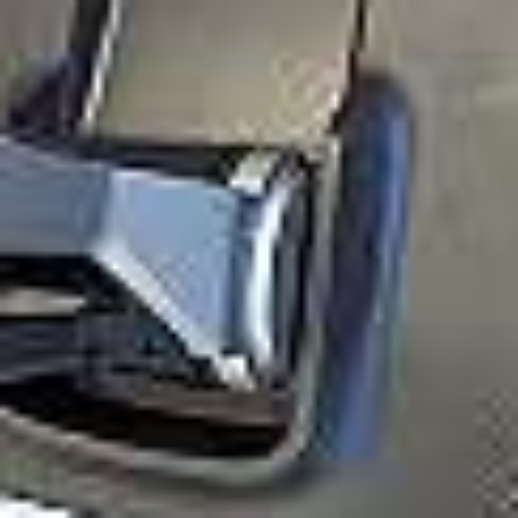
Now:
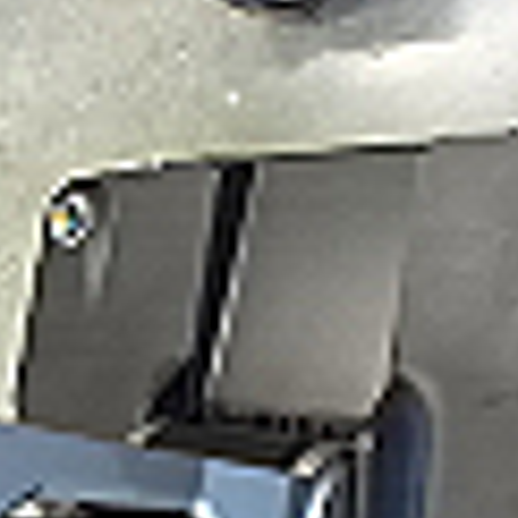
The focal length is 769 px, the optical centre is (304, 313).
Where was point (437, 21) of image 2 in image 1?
out of view
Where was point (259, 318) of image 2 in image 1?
[161, 18]
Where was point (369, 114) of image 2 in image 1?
out of view
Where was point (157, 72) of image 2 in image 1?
out of view
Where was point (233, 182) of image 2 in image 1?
out of view
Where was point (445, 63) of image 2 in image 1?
out of view
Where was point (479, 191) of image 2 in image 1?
out of view
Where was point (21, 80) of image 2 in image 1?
out of view
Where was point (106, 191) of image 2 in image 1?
out of view
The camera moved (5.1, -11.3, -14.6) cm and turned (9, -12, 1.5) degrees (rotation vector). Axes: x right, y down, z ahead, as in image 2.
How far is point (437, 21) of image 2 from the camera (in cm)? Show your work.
Same point in image 1: out of view, so can't triangulate
Depth by eye ≈ 86.2 cm
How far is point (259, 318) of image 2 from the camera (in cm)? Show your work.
Same point in image 1: (161, 18)
Lens distortion: small
Corrected for the turn = (161, 18) rotated by (-9, 12, -1.5) degrees = (321, 155)
Disparity in y = 155 - 318 = -163 px
Pixels from centre = 155 - 313 = -158 px
Depth = (focal length * move down - pixels from centre * move ahead) / disparity = (769 * (-11.3) - (-158) * (-14.6)) / (-163) = (-8689.7 - 2306.8) / (-163) = -10996.5 / (-163) = 67.5 cm
